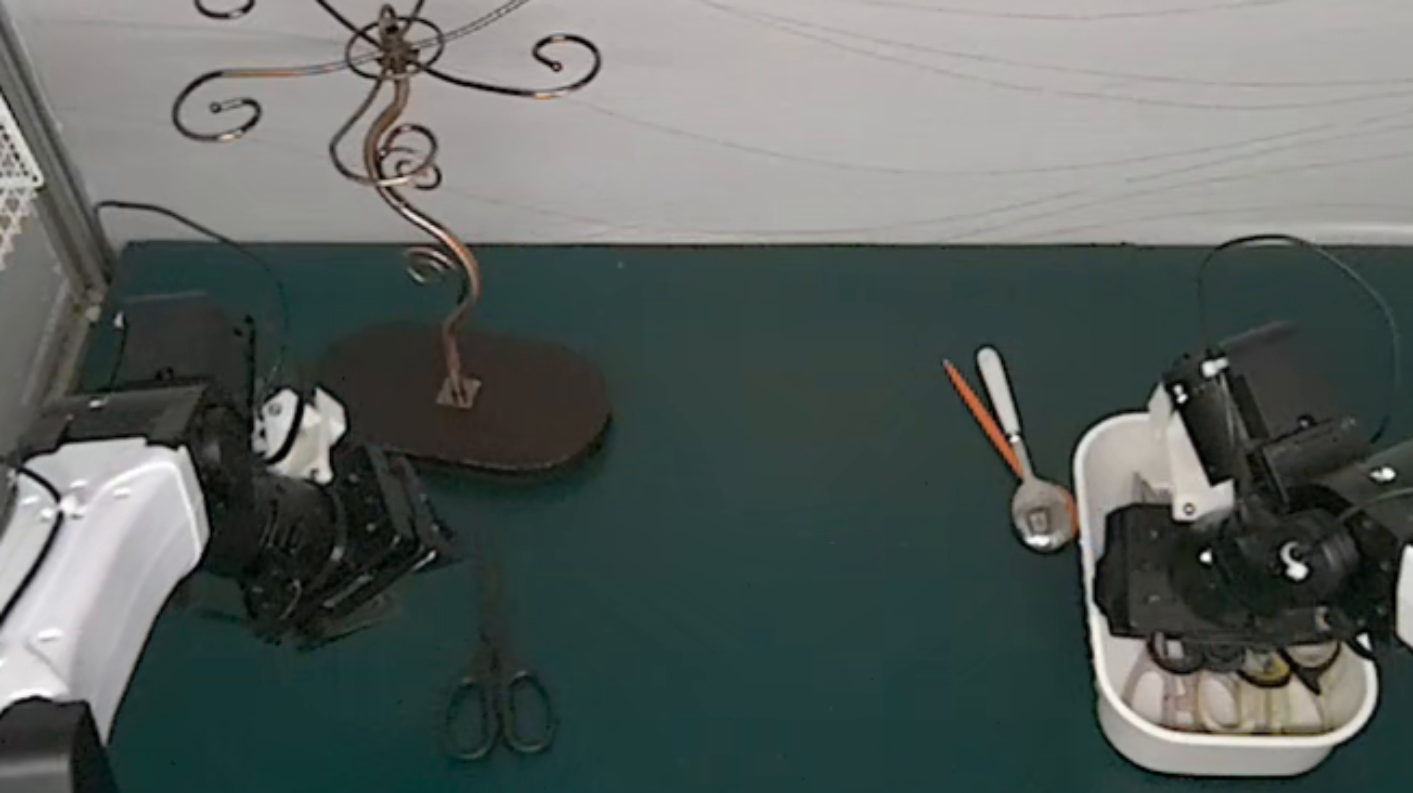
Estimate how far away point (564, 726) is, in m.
0.99
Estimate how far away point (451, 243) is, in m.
1.01
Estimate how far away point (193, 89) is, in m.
0.86
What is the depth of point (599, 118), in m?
1.19
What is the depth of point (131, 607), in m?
0.59
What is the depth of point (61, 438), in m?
0.65
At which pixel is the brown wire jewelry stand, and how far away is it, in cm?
(510, 408), 114.4 cm
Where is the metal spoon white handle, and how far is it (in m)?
(1045, 512), 1.081 m
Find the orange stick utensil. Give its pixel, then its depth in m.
(971, 399), 1.152 m
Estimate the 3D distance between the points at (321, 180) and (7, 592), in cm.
32.7
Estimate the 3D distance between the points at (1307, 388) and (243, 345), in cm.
50.6
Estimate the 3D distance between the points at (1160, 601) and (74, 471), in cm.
50.3
